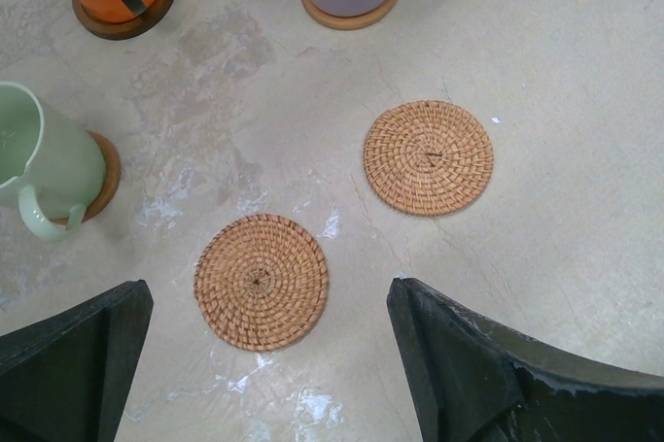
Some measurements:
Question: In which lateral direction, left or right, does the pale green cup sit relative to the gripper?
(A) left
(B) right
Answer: (A)

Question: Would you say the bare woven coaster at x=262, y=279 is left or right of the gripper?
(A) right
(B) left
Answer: (B)

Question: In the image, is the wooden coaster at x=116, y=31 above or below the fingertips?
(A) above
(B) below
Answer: (A)

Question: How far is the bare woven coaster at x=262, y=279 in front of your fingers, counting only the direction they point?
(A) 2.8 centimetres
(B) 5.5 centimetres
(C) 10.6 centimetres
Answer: (C)

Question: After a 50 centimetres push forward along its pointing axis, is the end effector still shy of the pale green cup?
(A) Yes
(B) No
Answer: (B)

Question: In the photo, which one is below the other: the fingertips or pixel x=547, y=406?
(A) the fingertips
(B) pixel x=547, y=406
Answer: (B)

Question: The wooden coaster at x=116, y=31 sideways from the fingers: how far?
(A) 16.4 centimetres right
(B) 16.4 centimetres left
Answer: (B)

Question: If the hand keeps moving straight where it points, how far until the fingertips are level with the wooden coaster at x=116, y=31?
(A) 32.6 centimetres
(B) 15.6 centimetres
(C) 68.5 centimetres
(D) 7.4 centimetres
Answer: (A)

